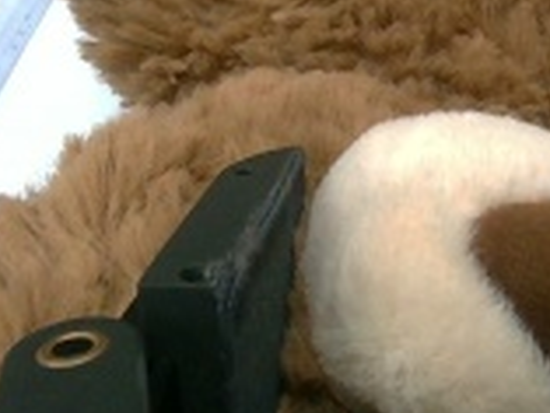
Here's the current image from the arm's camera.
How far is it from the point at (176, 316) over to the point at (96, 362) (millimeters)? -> About 7 millimeters
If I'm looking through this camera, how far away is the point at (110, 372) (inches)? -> About 2.6 inches
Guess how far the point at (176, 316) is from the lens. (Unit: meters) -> About 0.071 meters
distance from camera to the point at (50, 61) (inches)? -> About 11.2 inches
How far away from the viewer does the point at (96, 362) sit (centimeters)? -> About 6.9 centimeters
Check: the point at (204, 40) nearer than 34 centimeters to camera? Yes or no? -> Yes
